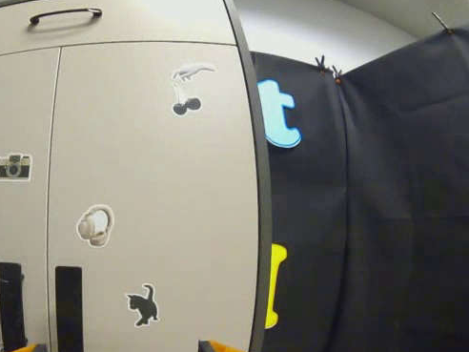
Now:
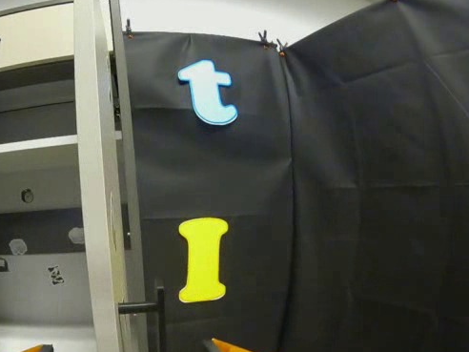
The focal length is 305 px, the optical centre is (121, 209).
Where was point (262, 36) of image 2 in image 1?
[320, 61]
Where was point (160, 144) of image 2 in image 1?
hidden
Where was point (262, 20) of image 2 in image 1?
[321, 46]
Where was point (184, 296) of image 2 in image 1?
hidden
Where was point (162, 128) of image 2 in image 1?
hidden
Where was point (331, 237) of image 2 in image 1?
[381, 266]
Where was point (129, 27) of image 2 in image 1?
hidden
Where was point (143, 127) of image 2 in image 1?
hidden
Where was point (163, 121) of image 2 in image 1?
hidden
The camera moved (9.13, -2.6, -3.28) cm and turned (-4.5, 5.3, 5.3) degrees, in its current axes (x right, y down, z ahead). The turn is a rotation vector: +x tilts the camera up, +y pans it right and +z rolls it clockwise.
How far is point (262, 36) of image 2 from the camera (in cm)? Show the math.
Same point in image 1: (320, 61)
Lens distortion: too large to triangulate
Depth ≈ 92.5 cm
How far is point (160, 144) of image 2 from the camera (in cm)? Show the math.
Same point in image 1: hidden, so can't triangulate
Depth ≈ 87.7 cm
